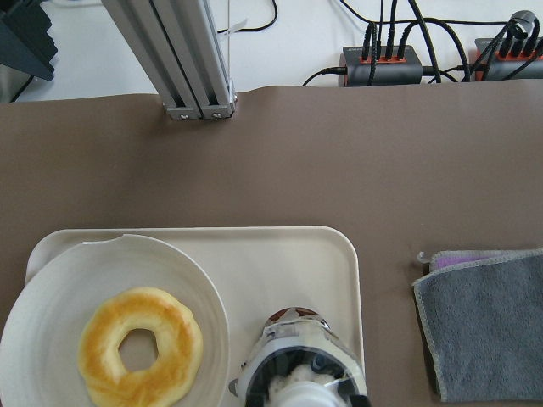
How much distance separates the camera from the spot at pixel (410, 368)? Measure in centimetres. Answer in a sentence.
In camera coordinates, the spot at pixel (410, 368) has a depth of 34.3 cm.
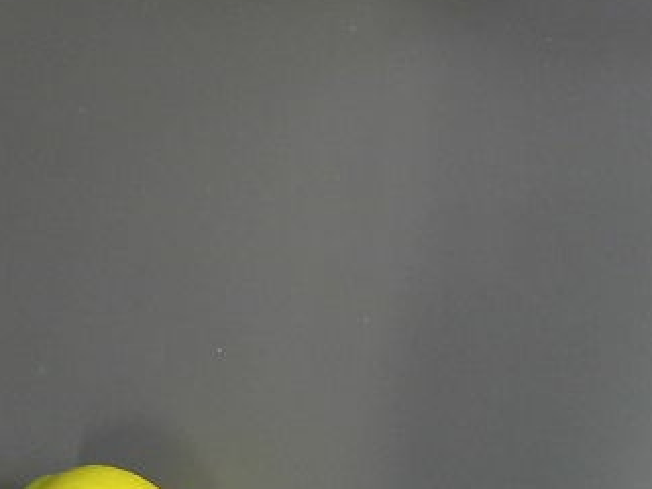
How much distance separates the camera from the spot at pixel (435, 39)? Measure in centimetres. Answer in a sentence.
In camera coordinates, the spot at pixel (435, 39) has a depth of 40.8 cm.
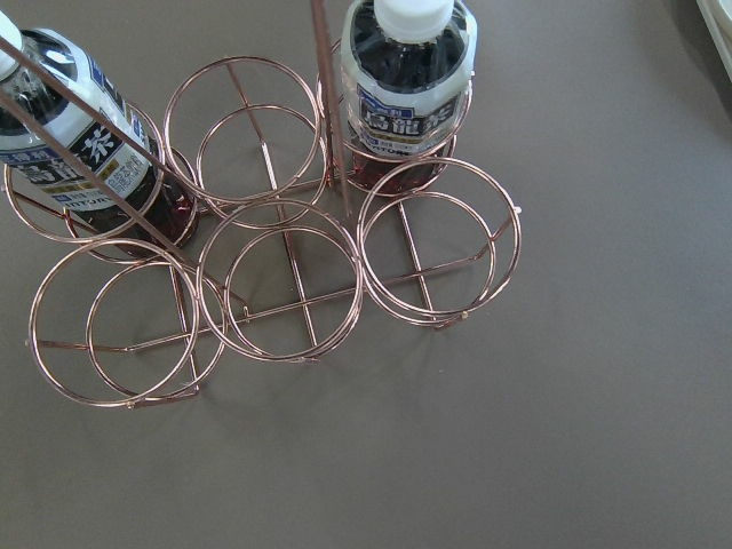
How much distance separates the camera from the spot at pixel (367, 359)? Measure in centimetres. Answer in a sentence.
In camera coordinates, the spot at pixel (367, 359) has a depth of 38.4 cm.
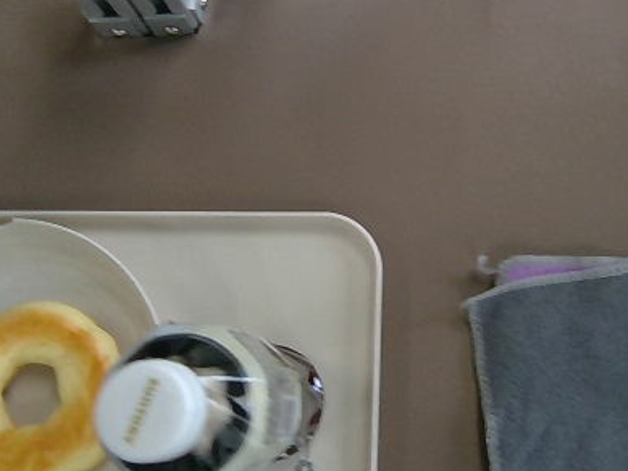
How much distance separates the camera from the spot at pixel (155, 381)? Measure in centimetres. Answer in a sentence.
In camera coordinates, the spot at pixel (155, 381) has a depth of 22.6 cm.
